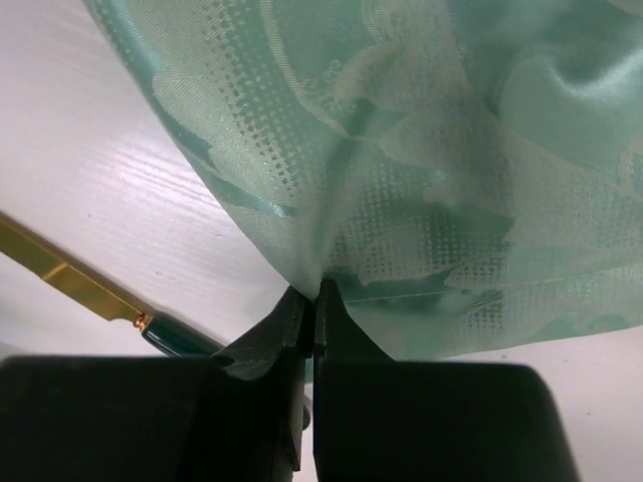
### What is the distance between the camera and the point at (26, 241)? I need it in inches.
Roughly 5.7 in.

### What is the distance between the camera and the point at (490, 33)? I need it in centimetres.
10.3 cm.

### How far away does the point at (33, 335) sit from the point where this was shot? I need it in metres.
Its depth is about 0.167 m.

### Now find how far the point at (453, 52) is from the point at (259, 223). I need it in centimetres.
They're about 7.7 cm apart.

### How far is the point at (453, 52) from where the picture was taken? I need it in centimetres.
It's about 10.6 cm away.

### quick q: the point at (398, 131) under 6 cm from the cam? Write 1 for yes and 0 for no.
0

